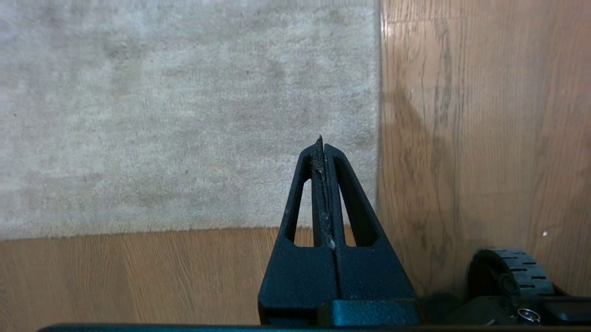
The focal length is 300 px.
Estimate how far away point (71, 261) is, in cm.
60.4
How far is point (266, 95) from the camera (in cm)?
50.9
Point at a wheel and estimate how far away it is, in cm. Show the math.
Pixel: (505, 273)
Edges: (468, 274), (545, 271)
Apparent span = √((545 − 468)² + (274 − 271)²) = 77 px
Physical span ≈ 12.3 cm
Depth = focal length × physical span / apparent span = 300 × 12.3 / 77 = 47.9 cm
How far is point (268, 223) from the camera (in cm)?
54.8
